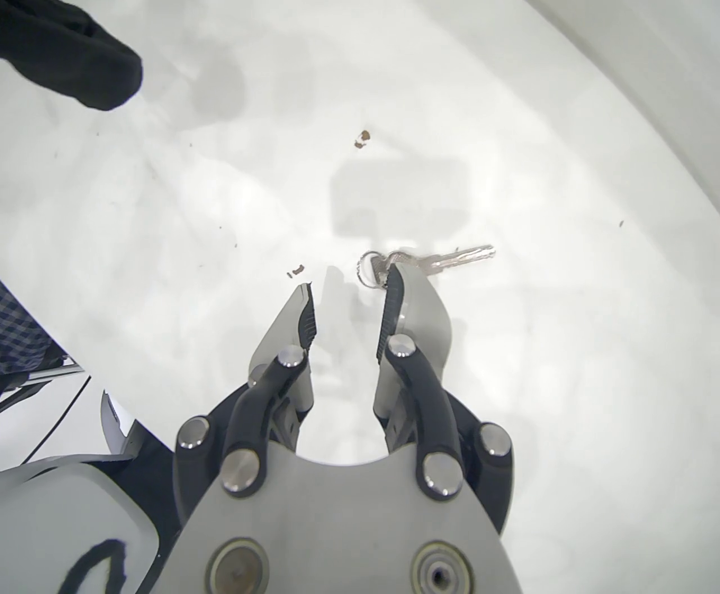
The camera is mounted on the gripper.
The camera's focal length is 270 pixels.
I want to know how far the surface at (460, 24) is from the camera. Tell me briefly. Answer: Estimated at 119mm.
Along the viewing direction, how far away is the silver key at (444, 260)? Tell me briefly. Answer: I'd estimate 150mm.
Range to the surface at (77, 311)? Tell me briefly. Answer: The camera is 218mm from the surface at (77, 311).
